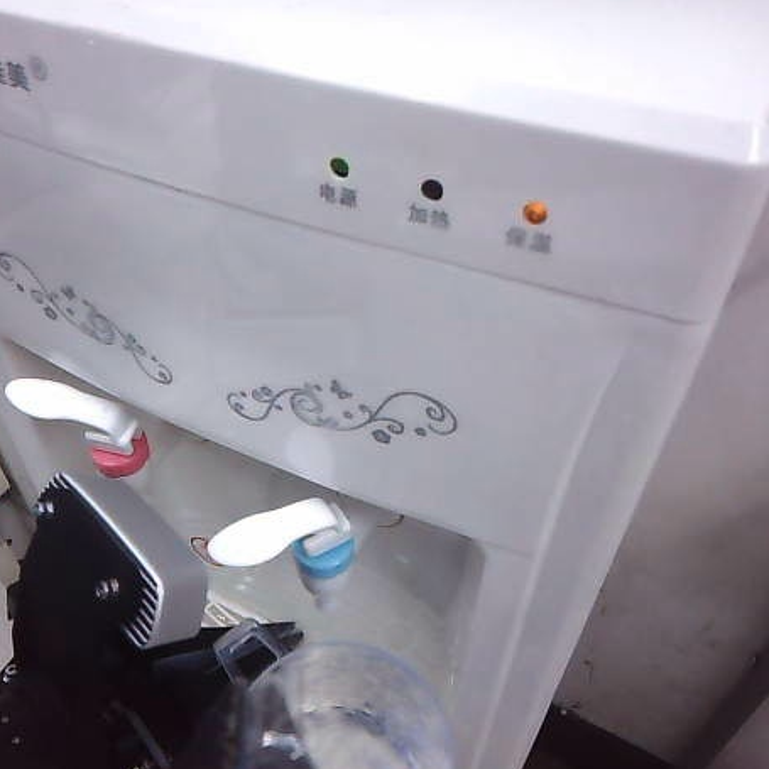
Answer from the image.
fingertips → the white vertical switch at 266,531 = 183 millimeters.
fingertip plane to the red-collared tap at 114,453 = 206 millimeters.
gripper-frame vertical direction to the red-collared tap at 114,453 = Down.
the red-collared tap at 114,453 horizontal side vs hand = Left.
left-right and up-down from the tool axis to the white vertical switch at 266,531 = Left 13 millimeters, then down 108 millimeters.
